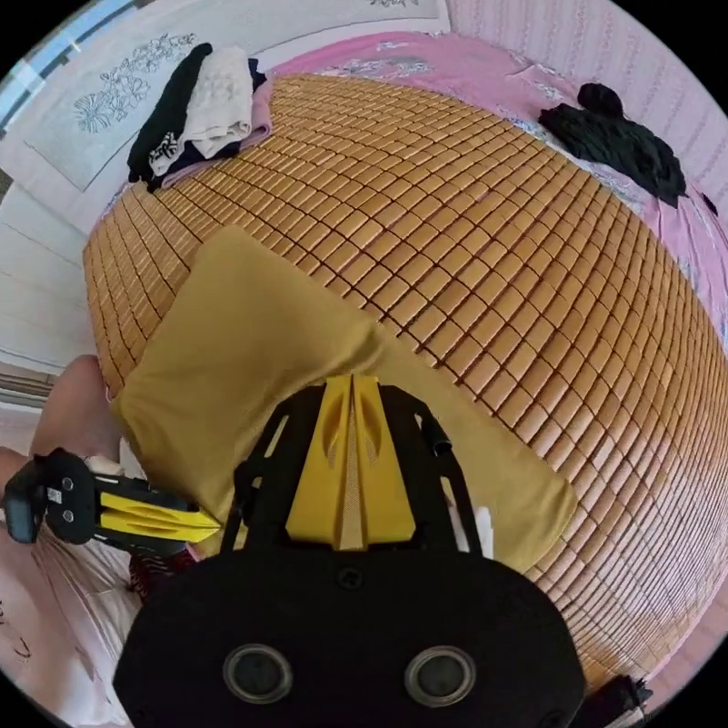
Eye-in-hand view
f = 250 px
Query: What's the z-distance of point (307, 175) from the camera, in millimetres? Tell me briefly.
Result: The range from the camera to point (307, 175) is 316 millimetres.
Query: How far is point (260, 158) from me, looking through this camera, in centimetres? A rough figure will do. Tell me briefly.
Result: The range from the camera to point (260, 158) is 35 centimetres.
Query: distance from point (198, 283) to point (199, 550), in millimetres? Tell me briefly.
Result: distance from point (198, 283) to point (199, 550) is roughly 339 millimetres
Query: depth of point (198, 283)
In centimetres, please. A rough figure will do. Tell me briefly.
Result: Point (198, 283) lies at roughly 29 centimetres from the camera.
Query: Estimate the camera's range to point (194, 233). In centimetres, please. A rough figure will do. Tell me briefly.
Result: Point (194, 233) lies at roughly 32 centimetres from the camera.
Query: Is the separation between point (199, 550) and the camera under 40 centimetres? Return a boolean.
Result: True
